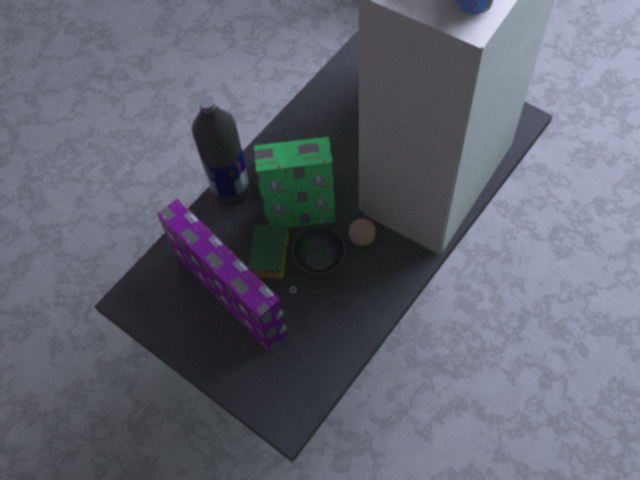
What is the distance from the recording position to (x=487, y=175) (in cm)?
163.6

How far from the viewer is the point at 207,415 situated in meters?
2.149

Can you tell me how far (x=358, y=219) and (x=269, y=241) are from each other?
0.192 metres

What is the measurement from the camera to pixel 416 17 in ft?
3.572

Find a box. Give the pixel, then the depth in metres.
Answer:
[296, 182], 1.497 metres

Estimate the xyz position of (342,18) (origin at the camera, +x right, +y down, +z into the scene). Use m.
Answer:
(0.084, -0.825, 2.843)

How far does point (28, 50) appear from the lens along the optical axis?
9.313ft

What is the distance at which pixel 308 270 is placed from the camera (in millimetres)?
1579

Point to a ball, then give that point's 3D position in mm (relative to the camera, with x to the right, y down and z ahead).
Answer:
(362, 232), at (88, -15, 1575)

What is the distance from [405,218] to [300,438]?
486mm

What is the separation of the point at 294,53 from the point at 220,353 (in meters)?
1.548

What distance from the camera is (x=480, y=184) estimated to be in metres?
1.612

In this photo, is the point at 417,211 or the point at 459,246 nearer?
the point at 417,211

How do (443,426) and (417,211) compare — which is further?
(443,426)

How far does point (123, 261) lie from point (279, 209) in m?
0.984

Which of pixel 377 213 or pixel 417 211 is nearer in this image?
pixel 417 211

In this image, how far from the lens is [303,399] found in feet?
4.814

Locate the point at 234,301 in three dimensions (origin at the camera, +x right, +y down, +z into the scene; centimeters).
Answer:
(-16.2, 11.6, 144.4)

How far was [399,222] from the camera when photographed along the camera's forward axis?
1.593 metres
